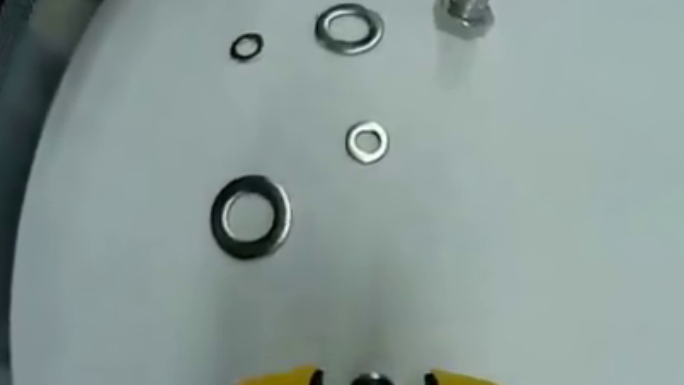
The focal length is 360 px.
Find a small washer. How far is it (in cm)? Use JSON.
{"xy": [366, 157], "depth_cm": 15.7}
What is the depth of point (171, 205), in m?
0.150
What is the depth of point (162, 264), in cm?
14.4
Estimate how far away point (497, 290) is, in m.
0.148
